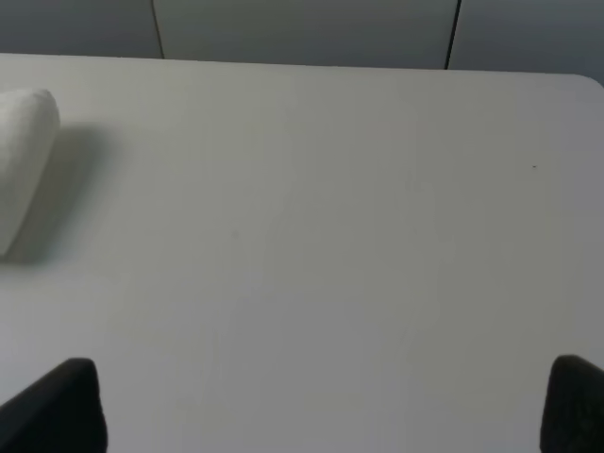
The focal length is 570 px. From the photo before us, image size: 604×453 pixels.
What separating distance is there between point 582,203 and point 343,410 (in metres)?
0.281

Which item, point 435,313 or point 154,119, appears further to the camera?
point 154,119

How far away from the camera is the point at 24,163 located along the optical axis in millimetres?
465

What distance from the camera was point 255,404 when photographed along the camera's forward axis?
0.369 metres

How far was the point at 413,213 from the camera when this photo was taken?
18.91 inches

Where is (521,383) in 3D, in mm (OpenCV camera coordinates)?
(142, 101, 378)

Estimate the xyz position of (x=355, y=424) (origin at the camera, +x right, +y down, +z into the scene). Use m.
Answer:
(0.032, 0.122, 0.360)

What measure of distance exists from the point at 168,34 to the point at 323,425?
54.6cm

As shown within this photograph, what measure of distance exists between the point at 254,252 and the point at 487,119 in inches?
10.81

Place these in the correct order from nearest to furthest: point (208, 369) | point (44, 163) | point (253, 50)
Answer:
point (208, 369)
point (44, 163)
point (253, 50)

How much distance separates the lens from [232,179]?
502 mm

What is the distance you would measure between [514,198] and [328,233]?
0.541 feet

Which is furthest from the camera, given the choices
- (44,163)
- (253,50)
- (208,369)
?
(253,50)

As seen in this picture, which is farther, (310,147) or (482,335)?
(310,147)

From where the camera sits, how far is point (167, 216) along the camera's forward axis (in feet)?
1.554

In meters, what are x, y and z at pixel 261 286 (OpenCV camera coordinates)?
(-0.031, 0.043, 0.430)

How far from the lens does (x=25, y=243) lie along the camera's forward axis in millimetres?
453

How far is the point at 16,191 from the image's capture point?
0.450 meters

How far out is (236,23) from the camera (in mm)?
705

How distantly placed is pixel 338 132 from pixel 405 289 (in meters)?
0.185

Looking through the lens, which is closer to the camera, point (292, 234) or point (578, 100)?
point (292, 234)

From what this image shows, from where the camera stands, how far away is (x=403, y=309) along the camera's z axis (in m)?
0.418

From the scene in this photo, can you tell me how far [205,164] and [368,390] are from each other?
250mm
